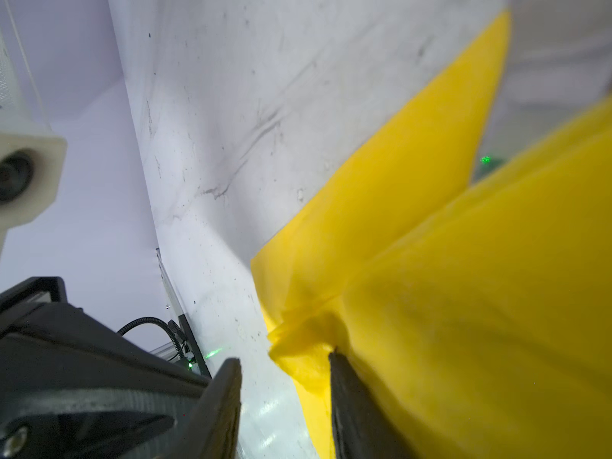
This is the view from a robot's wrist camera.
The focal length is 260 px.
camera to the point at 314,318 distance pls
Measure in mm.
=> about 98 mm
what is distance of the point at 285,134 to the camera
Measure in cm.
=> about 9.0 cm
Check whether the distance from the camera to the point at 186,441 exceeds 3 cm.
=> yes
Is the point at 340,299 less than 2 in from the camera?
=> no
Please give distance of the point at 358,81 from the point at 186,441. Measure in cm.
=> about 9.0 cm
